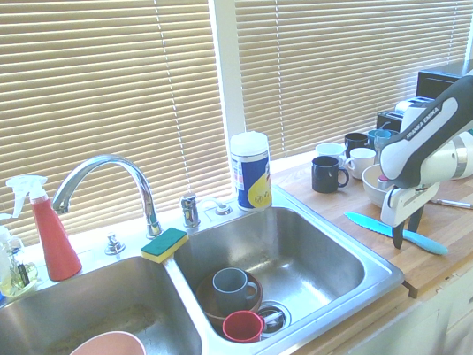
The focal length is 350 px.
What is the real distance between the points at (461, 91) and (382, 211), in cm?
33.9
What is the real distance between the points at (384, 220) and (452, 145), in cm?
22.3
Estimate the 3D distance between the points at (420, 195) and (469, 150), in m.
0.197
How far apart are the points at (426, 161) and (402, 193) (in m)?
0.164
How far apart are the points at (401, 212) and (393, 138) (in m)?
0.200
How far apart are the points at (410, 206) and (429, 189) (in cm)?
8.2
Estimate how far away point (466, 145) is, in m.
0.632
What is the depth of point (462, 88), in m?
0.496
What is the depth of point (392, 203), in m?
0.742
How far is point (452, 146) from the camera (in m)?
0.629
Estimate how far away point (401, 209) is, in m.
0.756
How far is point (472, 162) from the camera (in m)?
0.633
